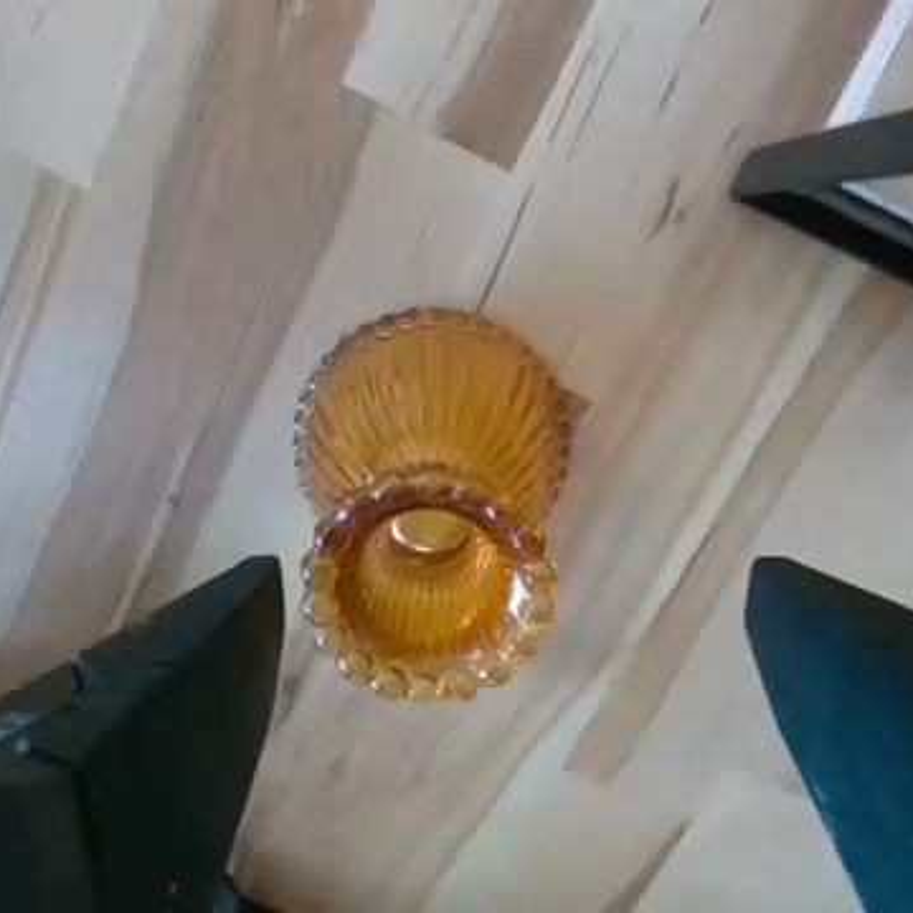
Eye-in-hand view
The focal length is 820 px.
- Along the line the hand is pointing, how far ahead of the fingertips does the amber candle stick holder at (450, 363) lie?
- 9.1cm
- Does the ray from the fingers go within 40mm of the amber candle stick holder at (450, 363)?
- Yes
